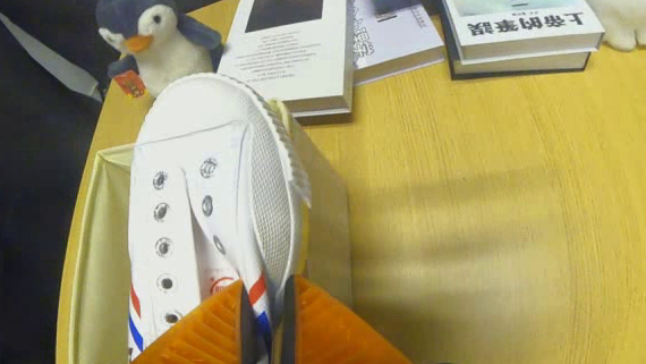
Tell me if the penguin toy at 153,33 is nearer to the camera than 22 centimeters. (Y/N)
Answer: N.
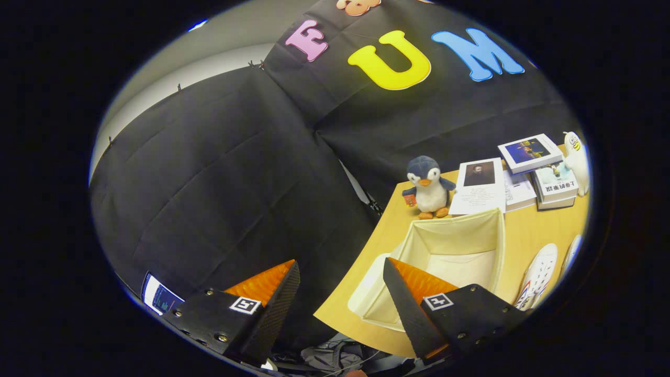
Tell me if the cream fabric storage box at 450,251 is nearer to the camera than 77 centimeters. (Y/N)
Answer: Y.
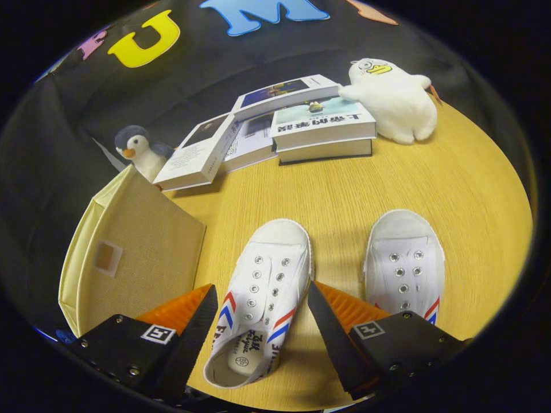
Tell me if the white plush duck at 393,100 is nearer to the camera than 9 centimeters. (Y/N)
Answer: N.
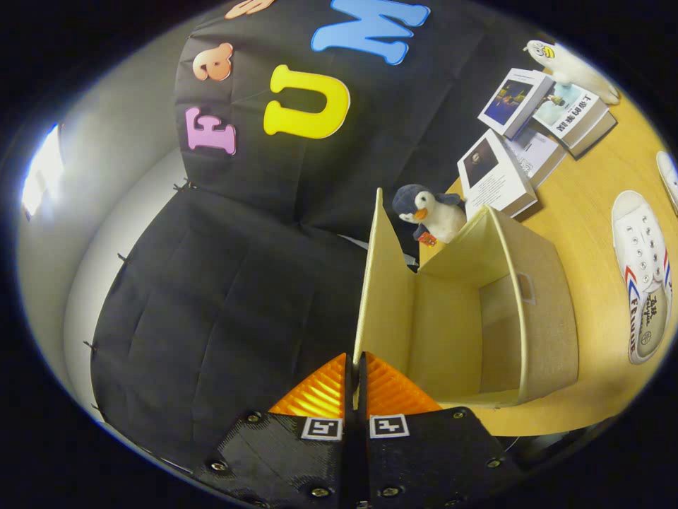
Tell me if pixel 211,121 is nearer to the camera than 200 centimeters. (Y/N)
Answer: Y.
